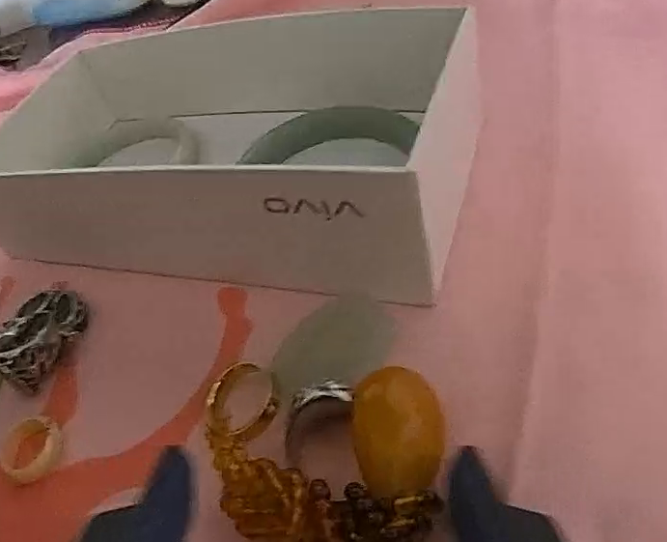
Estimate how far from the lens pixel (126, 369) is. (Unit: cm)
17.2 cm, roughly.

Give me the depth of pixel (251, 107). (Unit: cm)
Pixel (251, 107) sits about 24.8 cm away.

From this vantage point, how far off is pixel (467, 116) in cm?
The camera is 18.1 cm from pixel (467, 116).

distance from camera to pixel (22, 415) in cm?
Roughly 16.9 cm from the viewpoint.

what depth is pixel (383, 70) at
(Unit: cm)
Estimated at 21.3 cm.

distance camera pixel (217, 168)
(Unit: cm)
It's about 14.7 cm away.

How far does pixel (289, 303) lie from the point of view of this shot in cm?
It's about 17.4 cm away.

